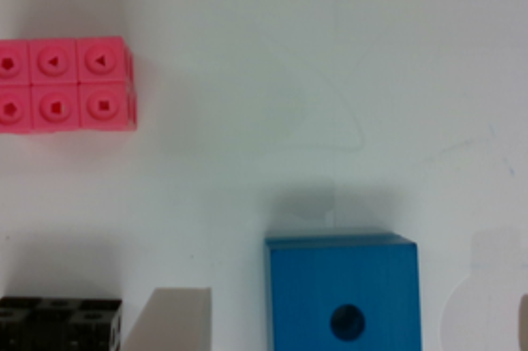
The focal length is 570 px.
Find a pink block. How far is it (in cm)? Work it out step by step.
Position in the image: (6, 59)
Endpoints: (5, 40), (5, 85)
Apparent size = 85 - 40 = 45 px
Physical size ≈ 1.9 cm
Depth = focal length × physical size / apparent size = 570 × 1.9 / 45 = 24.1 cm
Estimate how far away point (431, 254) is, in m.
0.299
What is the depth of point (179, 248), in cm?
29.0
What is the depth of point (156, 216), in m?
0.289
